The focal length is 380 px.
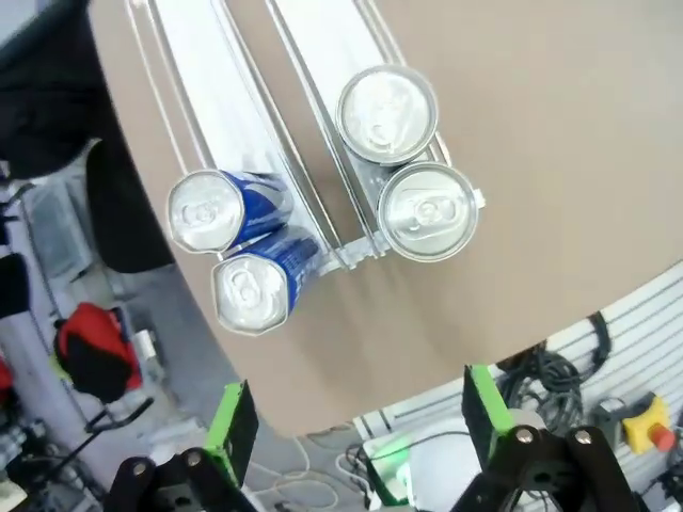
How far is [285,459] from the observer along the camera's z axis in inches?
57.14

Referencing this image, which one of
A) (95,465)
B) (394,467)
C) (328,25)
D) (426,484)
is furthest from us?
(95,465)

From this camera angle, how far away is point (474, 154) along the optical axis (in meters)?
0.328

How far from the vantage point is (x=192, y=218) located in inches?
8.31

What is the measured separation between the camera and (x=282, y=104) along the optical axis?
32.7 centimetres

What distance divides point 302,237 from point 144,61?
263mm

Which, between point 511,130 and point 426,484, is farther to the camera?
point 426,484

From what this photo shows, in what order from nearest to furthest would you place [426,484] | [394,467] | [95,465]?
[426,484] < [394,467] < [95,465]

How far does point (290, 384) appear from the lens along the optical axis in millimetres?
390

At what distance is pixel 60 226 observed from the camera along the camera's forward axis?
119.8 cm

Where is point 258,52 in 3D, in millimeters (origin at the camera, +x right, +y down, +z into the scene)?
(-85, -212, 317)

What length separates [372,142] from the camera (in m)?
0.195

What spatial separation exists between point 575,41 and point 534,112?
102 mm

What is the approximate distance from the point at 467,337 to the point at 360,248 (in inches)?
5.48

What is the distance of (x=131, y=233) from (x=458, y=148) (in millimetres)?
866

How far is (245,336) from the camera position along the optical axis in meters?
0.382

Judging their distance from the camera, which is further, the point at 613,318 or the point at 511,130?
the point at 613,318

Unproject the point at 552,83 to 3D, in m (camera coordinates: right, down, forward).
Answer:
(0.197, -0.186, 0.305)

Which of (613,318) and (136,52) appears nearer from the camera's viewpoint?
(136,52)

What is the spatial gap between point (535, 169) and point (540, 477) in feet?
1.015

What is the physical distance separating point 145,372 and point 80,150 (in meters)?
0.844

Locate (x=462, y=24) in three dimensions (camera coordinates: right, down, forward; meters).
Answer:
(0.107, -0.238, 0.300)

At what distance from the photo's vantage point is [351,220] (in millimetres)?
346
